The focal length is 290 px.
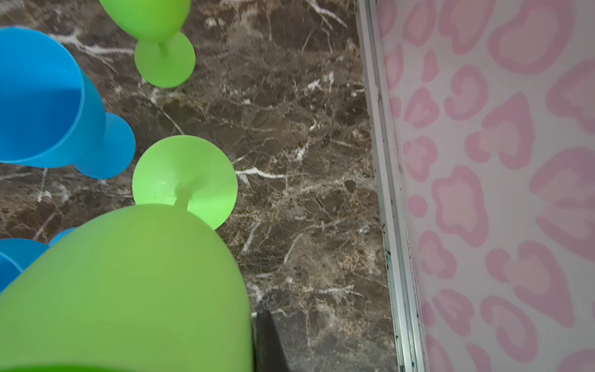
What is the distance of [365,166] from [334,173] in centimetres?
4.6

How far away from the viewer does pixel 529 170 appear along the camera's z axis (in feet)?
1.067

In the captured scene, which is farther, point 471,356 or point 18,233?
point 471,356

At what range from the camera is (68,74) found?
0.187 meters

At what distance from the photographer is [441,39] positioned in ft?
1.292

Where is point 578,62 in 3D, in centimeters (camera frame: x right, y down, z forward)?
(23.0, -9.9, 27.9)

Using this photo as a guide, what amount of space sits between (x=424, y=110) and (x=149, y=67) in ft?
1.232

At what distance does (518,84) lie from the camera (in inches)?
12.71

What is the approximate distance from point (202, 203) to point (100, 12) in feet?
0.992

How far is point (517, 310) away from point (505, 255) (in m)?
0.053

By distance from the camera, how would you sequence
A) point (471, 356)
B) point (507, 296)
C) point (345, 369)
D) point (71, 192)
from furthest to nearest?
point (471, 356)
point (345, 369)
point (507, 296)
point (71, 192)

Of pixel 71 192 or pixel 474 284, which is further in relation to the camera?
pixel 474 284

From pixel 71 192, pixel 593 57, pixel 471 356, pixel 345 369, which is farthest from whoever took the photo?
pixel 471 356

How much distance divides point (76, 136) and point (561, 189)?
0.403 m

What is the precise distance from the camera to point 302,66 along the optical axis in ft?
1.291

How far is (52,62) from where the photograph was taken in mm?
177

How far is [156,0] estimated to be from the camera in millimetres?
184

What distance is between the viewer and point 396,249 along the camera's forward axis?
1.447 ft

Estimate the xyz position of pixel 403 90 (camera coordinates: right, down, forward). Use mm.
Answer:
(156, -138, 466)

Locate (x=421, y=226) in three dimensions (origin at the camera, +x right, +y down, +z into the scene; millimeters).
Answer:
(175, 53, 467)

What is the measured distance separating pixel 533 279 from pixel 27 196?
540mm

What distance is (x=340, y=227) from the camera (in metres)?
0.398

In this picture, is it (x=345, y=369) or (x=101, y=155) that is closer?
(x=101, y=155)
